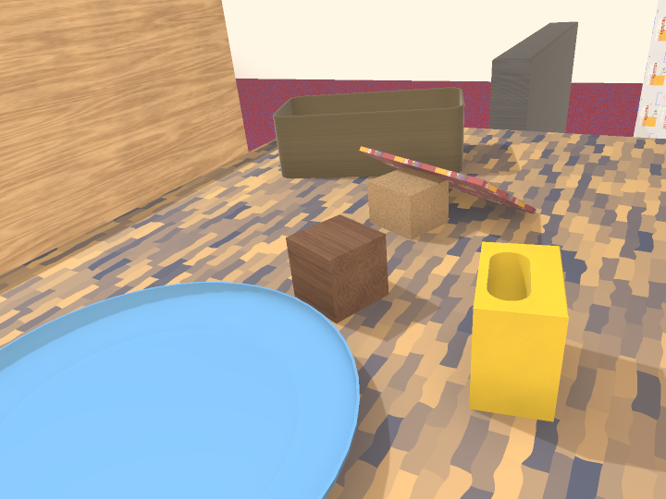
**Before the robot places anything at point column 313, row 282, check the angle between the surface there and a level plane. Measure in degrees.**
90 deg

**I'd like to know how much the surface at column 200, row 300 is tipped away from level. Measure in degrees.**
27 deg

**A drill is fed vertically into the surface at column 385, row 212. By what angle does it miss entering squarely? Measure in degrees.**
90 deg

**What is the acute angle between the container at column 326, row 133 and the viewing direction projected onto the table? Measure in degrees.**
77 deg

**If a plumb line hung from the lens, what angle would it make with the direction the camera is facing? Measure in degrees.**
62 deg

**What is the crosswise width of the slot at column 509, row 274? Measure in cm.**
2.3cm

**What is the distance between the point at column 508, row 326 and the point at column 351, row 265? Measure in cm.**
13.7cm

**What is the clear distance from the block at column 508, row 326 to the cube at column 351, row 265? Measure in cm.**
8.0cm

